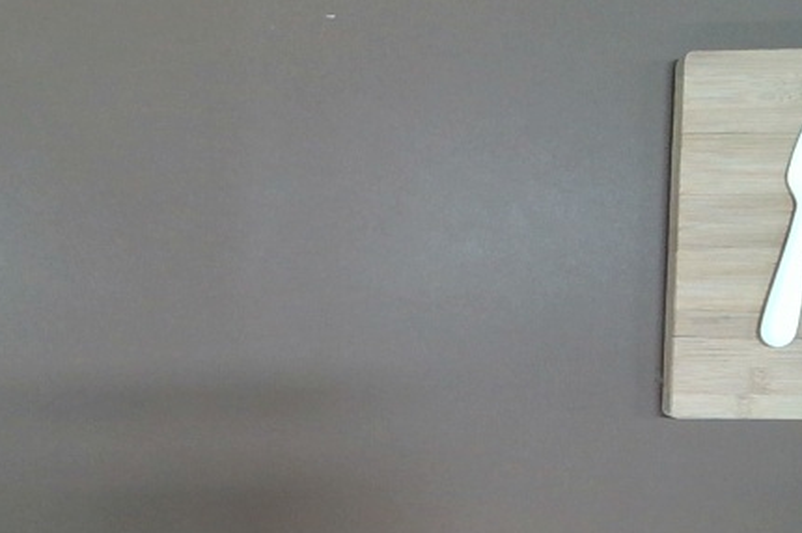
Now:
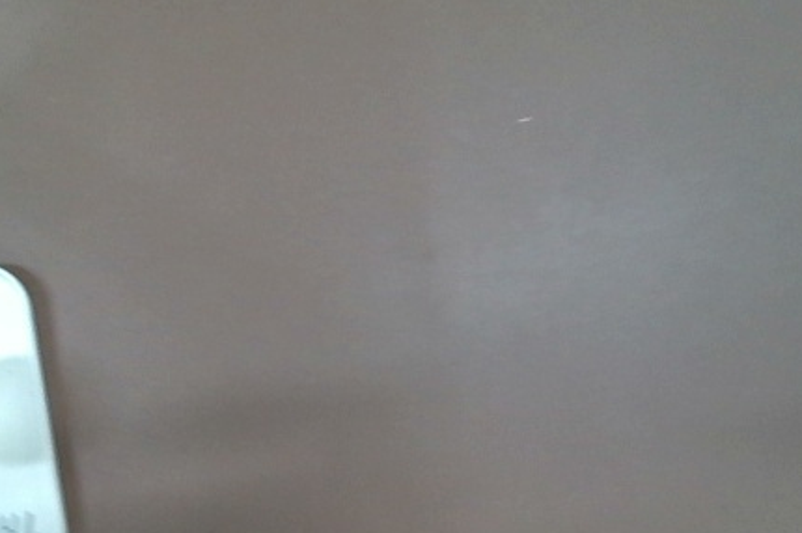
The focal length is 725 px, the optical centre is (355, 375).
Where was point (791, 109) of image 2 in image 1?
[587, 43]
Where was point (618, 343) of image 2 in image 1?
[389, 249]
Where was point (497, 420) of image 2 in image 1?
[263, 306]
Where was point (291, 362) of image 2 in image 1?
[76, 221]
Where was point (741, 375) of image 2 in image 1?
[502, 297]
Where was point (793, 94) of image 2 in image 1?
[591, 29]
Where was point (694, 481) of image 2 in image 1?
[443, 394]
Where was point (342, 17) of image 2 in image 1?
out of view
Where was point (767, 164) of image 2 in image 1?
[556, 95]
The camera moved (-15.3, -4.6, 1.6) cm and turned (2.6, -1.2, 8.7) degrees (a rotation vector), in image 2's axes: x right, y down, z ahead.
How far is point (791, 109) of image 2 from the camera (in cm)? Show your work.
Match in image 1: (587, 43)
Lens distortion: small
With the camera's turn undone = (587, 43) rotated by (-2.6, 1.2, -8.7) degrees = (549, 48)
Shift in x = 549 - 791 = -242 px
Pixels from centre = 549 - 355 = 194 px
Depth = (focal length * move right - pixels from centre * move ahead) / shift = (725 * (-15.3) - 194 * 1.6) / (-242) = (-11092.5 - 310.4) / (-242) = -11402.9 / (-242) = 47.1 cm
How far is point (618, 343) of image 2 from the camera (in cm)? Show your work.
Match in image 1: (389, 249)
Lens distortion: small
With the camera's turn undone = (389, 249) rotated by (-2.6, 1.2, -8.7) degrees = (387, 278)
Shift in x = 387 - 618 = -231 px
Pixels from centre = 387 - 355 = 32 px
Depth = (focal length * move right - pixels from centre * move ahead) / shift = (725 * (-15.3) - 32 * 1.6) / (-231) = (-11092.5 - 51.2) / (-231) = -11143.7 / (-231) = 48.2 cm
